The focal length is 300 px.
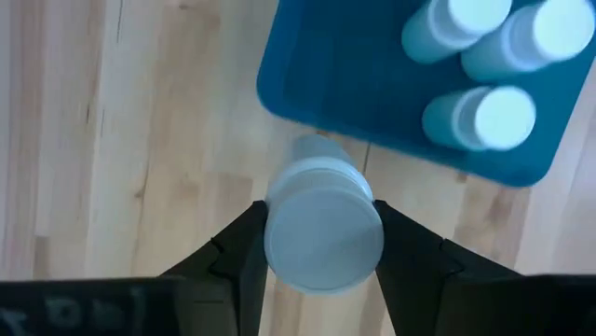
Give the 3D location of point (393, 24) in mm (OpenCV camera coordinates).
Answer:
(75, -109, 231)

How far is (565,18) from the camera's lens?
6.34 inches

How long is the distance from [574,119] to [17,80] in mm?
450

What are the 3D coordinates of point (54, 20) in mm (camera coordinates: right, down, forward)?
(-190, -115, 236)

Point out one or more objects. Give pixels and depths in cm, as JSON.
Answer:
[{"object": "white pill bottle", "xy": [324, 224], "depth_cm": 8.7}, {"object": "teal basket", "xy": [336, 84], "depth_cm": 23.8}]

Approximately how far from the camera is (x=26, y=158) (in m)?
0.246

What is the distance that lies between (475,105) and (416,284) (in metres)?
0.142

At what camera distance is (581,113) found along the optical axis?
9.64 inches

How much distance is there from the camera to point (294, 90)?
239 millimetres

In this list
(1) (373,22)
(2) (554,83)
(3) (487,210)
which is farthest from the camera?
(3) (487,210)

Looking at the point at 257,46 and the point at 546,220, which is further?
the point at 546,220

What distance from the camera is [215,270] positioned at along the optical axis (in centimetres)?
6.1

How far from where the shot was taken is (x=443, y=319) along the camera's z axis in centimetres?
6.3

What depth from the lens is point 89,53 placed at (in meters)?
0.237

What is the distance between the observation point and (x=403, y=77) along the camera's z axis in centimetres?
23.7

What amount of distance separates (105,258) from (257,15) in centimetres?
23.7

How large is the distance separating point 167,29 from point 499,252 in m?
0.330

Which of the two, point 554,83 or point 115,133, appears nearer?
point 554,83
